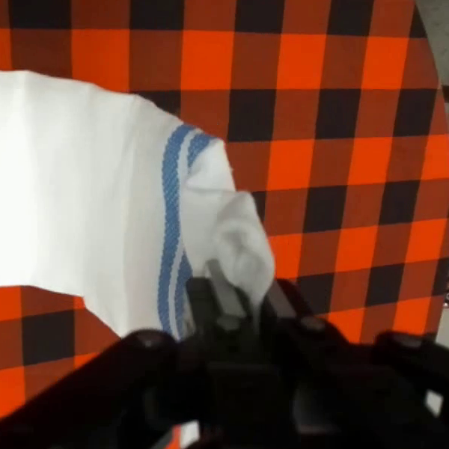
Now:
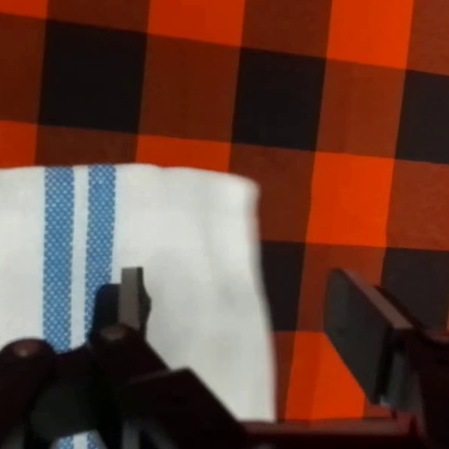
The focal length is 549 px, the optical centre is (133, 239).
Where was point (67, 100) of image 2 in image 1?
out of view
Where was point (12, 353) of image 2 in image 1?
on the gripper
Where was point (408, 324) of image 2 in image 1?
on the gripper
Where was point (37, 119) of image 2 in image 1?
out of view
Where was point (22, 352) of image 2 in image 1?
on the gripper
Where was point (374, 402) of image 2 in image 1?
on the gripper
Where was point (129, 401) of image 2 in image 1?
on the gripper
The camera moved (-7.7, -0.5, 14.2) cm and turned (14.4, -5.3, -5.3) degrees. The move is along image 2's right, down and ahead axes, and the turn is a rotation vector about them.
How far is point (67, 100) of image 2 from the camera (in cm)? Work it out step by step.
Same point in image 1: out of view, so can't triangulate
Depth by eye ≈ 21.5 cm
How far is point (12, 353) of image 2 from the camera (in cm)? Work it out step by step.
Same point in image 1: it moves with the camera, so can't triangulate
Depth by eye ≈ 11.6 cm
